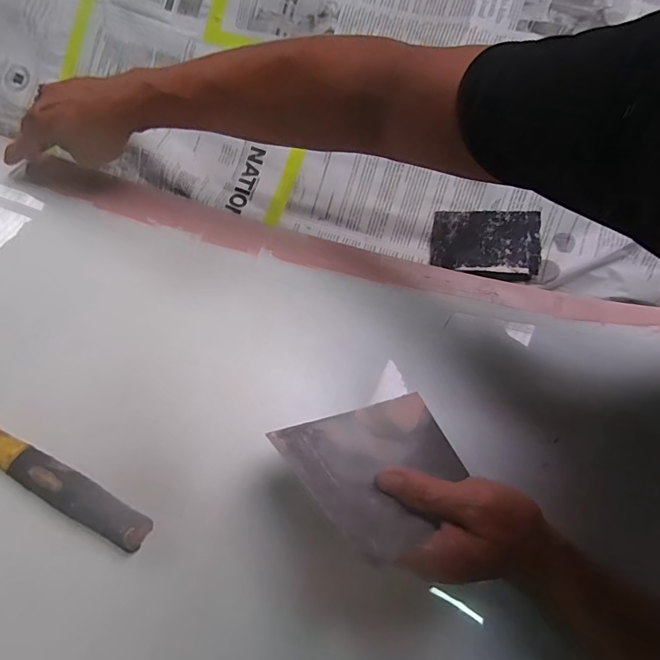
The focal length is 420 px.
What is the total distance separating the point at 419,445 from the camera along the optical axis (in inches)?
12.26

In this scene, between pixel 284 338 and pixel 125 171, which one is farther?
pixel 125 171

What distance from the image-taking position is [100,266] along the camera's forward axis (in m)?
0.402

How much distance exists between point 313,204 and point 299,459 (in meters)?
0.323

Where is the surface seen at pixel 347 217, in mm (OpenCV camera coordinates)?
(21, -132, 489)

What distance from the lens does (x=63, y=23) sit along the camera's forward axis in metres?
0.518

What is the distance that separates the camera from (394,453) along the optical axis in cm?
29.9

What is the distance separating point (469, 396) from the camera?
37.7cm

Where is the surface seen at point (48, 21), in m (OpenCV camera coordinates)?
(-0.353, -0.388, 0.523)

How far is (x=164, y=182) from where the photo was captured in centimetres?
50.0

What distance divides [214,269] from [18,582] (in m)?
0.283

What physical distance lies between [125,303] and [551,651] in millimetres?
436

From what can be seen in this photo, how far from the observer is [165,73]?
0.345 metres

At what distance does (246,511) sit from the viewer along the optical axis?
12.40 inches

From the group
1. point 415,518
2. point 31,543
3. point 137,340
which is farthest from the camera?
point 137,340

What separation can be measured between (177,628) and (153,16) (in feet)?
2.084

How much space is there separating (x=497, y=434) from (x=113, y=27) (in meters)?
0.641

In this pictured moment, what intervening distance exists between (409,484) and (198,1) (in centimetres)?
58.2

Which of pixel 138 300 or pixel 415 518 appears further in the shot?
pixel 138 300

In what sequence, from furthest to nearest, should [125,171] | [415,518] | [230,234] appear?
[125,171], [230,234], [415,518]

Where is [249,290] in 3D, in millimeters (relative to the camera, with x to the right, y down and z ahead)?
(-78, -38, 402)

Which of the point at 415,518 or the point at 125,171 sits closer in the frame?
the point at 415,518

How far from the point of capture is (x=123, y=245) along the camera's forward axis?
410 mm
